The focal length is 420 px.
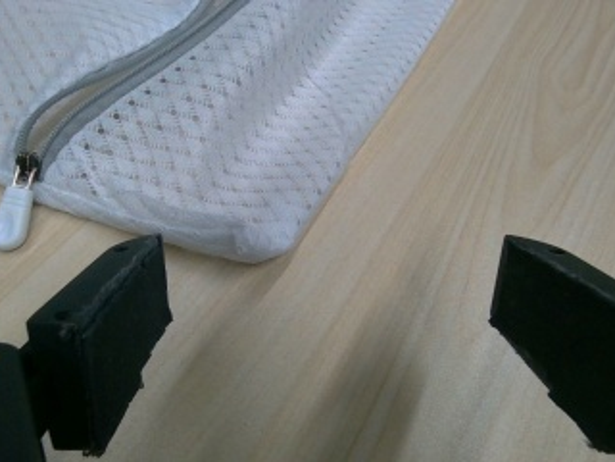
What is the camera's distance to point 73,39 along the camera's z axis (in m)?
0.167

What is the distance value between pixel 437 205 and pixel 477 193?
1.7 cm

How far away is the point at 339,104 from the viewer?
0.168 m

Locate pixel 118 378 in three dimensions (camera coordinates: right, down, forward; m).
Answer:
(-0.031, 0.024, 0.068)

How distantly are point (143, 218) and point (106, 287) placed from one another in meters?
0.066

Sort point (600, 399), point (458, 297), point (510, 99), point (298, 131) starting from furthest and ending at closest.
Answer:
point (510, 99) > point (298, 131) > point (458, 297) > point (600, 399)

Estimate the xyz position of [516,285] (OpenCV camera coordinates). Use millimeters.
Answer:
(44, 12, 90)

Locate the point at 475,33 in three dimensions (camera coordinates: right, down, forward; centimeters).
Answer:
(8.0, -9.4, 20.1)

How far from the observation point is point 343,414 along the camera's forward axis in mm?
112

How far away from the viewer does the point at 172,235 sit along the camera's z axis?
12.8 cm

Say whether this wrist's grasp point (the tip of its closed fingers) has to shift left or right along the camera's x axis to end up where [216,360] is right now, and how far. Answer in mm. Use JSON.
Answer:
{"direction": "left", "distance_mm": 32}

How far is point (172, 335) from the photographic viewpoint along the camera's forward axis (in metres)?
0.117

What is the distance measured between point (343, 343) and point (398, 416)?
0.024 m

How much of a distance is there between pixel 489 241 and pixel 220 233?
9.0cm

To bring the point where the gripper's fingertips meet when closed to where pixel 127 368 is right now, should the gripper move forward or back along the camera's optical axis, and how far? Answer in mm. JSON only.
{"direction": "back", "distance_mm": 42}

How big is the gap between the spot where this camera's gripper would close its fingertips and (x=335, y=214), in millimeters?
32

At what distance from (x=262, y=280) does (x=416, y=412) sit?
5.7cm

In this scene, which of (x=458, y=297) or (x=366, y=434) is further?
(x=458, y=297)

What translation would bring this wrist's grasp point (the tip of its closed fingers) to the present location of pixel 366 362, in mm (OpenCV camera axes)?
(10, 31, 7)

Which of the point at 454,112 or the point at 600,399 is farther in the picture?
the point at 454,112

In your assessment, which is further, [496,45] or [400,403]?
[496,45]

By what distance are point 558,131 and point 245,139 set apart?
0.421 feet

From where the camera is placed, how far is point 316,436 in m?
0.109

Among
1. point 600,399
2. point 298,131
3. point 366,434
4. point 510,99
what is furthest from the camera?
point 510,99

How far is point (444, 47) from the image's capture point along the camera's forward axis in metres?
0.194

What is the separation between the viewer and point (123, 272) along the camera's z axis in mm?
73

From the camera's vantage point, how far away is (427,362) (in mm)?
121
